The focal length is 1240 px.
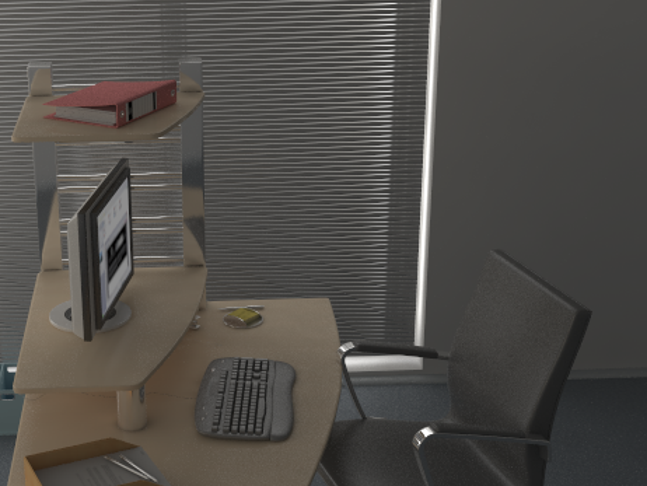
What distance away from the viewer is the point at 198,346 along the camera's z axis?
3.84 m

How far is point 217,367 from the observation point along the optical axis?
12.0ft

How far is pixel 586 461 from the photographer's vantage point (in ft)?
15.5

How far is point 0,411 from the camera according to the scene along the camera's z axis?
15.4 feet

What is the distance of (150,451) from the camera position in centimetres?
324

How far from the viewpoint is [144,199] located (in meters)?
4.91

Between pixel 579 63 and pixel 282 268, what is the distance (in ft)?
4.60

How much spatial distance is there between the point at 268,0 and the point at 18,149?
44.4 inches

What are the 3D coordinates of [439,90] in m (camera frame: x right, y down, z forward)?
(0.44, -0.59, 4.85)

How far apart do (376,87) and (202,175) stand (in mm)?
1172

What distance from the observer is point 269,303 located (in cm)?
418

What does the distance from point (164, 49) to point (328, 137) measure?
736mm

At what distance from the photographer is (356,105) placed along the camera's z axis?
4.90m

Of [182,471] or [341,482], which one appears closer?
[182,471]

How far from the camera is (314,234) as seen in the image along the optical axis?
199 inches

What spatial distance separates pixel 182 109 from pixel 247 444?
101cm

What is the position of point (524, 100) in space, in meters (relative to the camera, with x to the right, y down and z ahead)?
(0.77, -0.55, 4.91)

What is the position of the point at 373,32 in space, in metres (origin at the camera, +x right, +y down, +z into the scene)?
(0.19, -0.80, 4.80)

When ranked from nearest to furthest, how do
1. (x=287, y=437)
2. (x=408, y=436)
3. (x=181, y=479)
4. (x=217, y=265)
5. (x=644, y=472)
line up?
(x=181, y=479) → (x=287, y=437) → (x=408, y=436) → (x=644, y=472) → (x=217, y=265)

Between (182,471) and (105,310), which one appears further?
(105,310)

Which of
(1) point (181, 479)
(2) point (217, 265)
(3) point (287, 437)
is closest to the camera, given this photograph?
(1) point (181, 479)

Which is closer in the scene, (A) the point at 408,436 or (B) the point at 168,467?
(B) the point at 168,467

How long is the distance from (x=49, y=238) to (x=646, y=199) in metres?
2.46
